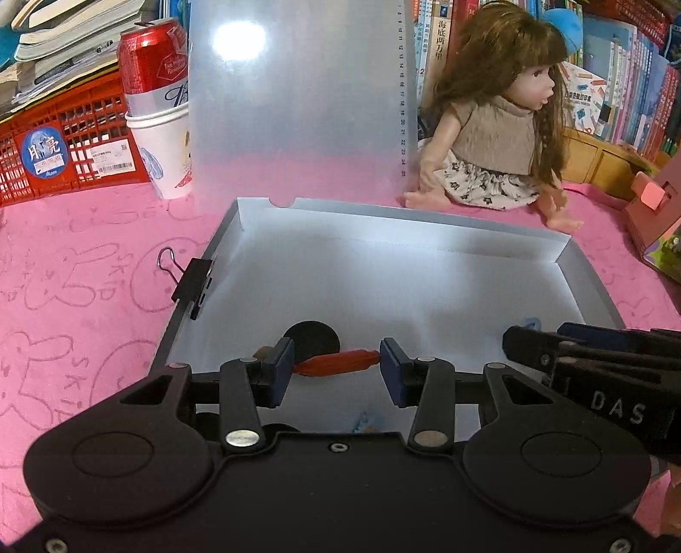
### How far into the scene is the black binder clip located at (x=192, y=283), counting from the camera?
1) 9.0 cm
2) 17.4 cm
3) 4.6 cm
2

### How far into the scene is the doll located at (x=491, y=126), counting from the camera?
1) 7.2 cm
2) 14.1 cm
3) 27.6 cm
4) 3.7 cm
3

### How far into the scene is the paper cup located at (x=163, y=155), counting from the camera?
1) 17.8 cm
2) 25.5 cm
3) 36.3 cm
2

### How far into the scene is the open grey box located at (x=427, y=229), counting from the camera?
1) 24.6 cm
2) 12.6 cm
1

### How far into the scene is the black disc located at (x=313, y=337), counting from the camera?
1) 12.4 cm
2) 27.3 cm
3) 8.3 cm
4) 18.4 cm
4

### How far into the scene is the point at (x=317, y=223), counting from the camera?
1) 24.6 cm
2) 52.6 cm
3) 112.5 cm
1

